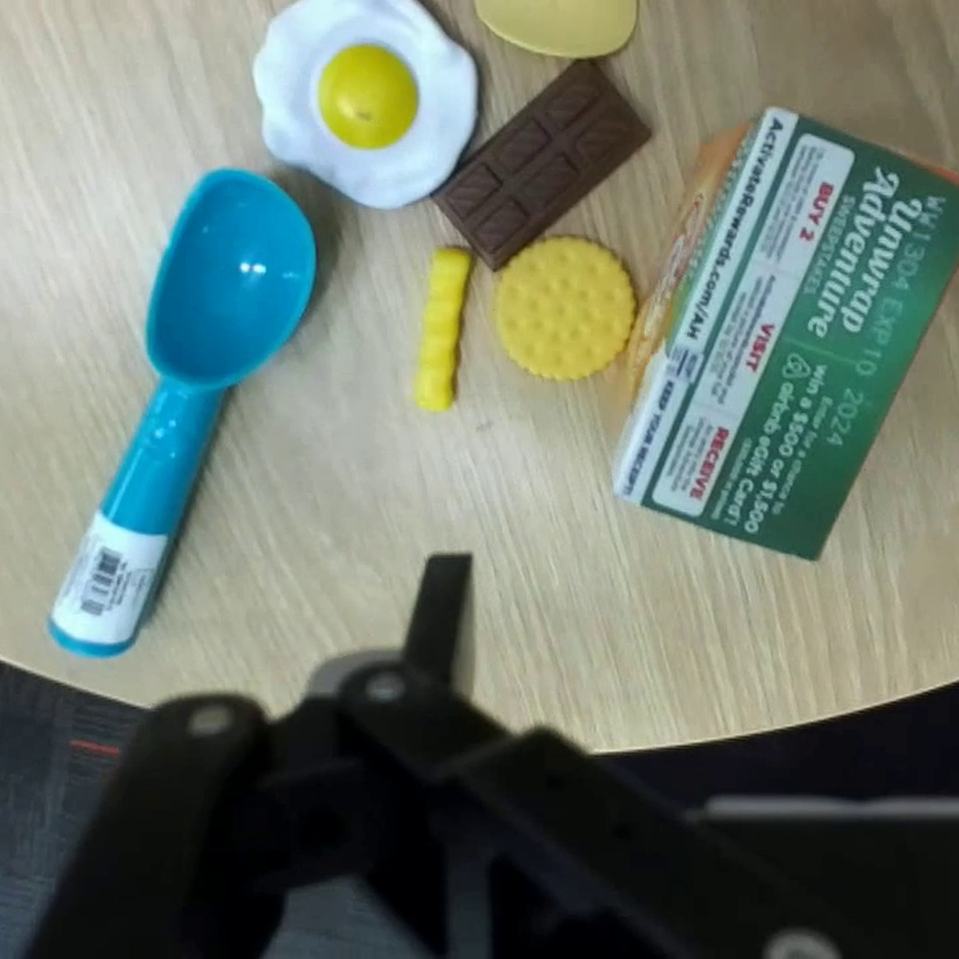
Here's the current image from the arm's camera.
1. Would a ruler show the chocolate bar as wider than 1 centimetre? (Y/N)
Y
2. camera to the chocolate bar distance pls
around 30.5 centimetres
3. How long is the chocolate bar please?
around 6.5 centimetres
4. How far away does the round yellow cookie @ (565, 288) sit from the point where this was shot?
around 32.2 centimetres
